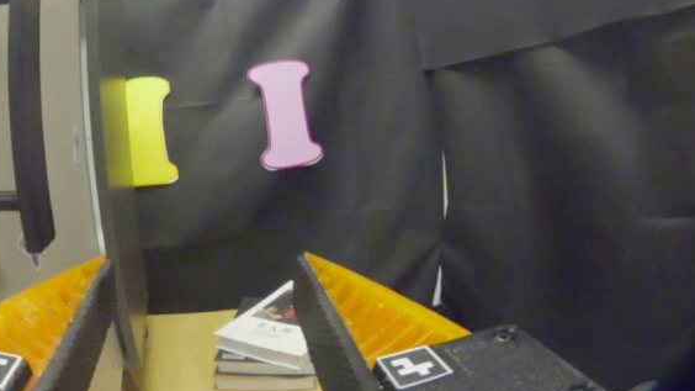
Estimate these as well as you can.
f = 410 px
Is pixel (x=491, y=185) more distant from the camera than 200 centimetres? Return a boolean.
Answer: False
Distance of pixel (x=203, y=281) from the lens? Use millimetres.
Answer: 982 millimetres from the camera.
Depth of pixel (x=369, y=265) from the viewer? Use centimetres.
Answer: Pixel (x=369, y=265) sits about 113.2 centimetres away.
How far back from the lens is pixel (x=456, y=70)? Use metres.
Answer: Around 0.953 metres.
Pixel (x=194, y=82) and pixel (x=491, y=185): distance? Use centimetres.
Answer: 80.8 centimetres or so.
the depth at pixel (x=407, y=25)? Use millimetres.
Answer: Looks like 1001 millimetres.
